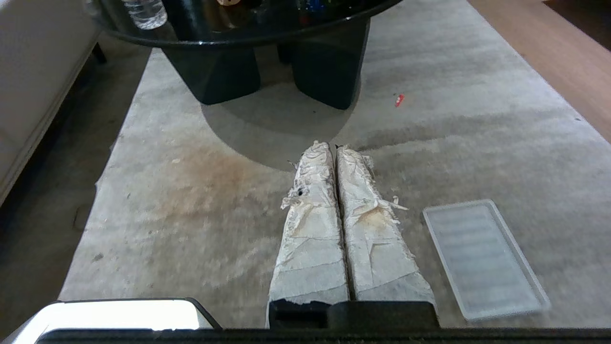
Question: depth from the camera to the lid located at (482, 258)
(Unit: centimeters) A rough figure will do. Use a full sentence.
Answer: The distance between the lens and the lid located at (482, 258) is 71 centimeters.

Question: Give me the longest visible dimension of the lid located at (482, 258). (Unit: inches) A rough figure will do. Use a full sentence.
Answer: The real-world length of the lid located at (482, 258) comes to approximately 11 inches.

